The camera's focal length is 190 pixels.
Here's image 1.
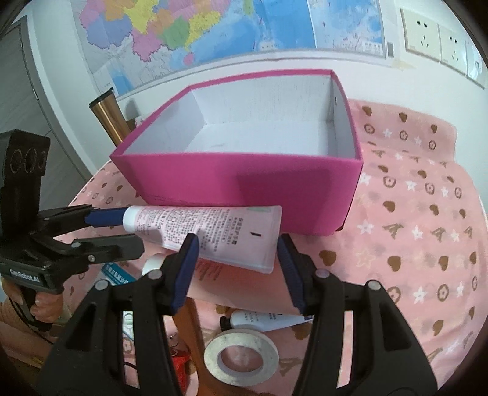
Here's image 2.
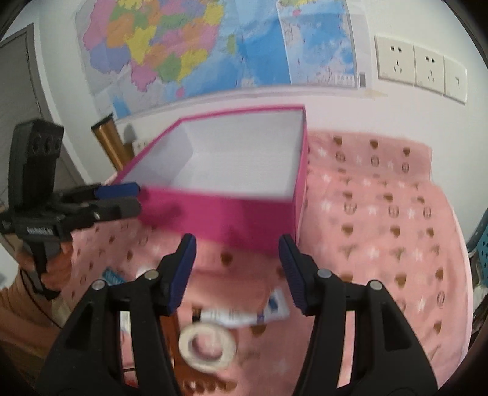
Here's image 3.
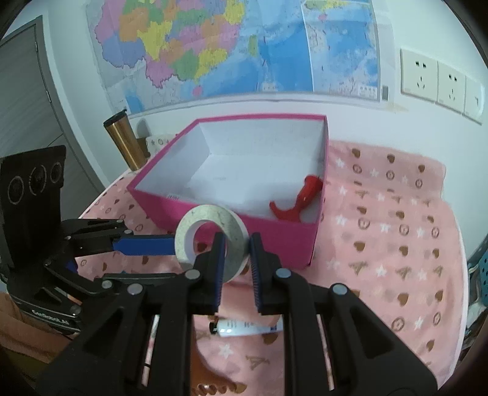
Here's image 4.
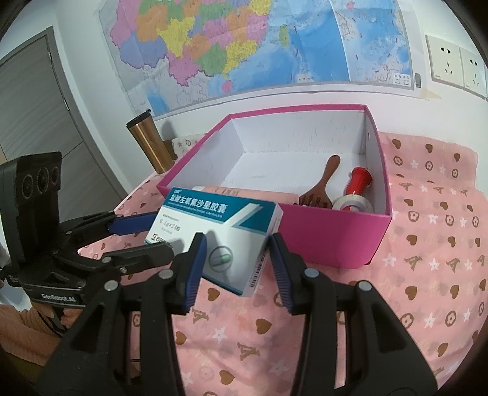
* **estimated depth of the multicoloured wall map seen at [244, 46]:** 30 cm
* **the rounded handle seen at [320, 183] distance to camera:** 28 cm
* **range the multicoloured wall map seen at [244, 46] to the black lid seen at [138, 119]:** 34 cm
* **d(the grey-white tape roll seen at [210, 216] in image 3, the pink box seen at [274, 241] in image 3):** 9 cm
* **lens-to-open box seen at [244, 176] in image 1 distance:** 15 cm
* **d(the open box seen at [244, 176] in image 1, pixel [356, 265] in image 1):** 14 cm
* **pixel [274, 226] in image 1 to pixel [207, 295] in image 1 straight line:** 8 cm
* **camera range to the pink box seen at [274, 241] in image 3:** 19 cm
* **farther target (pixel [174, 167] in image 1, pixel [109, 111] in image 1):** pixel [109, 111] in image 1
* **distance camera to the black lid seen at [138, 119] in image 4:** 45 cm
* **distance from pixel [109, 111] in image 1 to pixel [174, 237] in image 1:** 47 cm
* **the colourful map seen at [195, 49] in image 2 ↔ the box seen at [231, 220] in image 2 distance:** 38 cm
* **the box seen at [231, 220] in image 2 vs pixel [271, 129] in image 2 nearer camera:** the box seen at [231, 220] in image 2
